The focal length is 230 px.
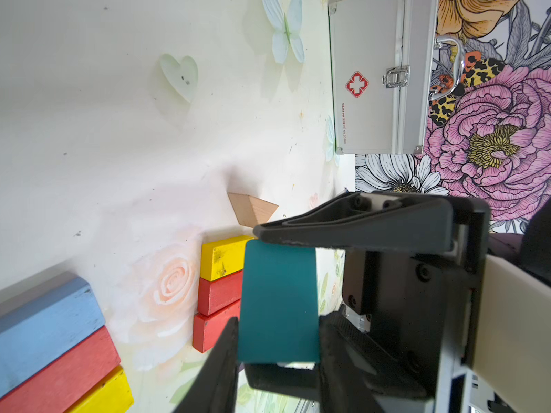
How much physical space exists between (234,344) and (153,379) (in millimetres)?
163

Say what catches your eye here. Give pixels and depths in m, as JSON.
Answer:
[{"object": "teal triangle", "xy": [279, 300], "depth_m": 0.097}]

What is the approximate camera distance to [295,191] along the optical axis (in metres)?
0.36

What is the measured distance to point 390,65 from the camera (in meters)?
0.38

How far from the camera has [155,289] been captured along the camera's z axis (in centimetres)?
18.5

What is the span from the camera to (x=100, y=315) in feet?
0.47

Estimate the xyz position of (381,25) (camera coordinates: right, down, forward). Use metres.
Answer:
(0.174, -0.277, 0.367)

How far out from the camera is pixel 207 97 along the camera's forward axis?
0.680 ft

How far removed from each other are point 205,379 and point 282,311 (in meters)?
0.04

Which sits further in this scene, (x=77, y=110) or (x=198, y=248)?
(x=198, y=248)

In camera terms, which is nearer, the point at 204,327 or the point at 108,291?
the point at 108,291

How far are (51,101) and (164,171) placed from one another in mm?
72

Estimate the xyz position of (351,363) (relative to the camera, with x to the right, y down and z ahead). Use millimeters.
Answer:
(23, 44, 71)

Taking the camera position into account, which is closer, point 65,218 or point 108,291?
point 65,218

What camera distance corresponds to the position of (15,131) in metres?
0.12

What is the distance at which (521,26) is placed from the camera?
451mm

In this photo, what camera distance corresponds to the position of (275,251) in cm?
10.7

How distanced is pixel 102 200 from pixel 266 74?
0.21 metres
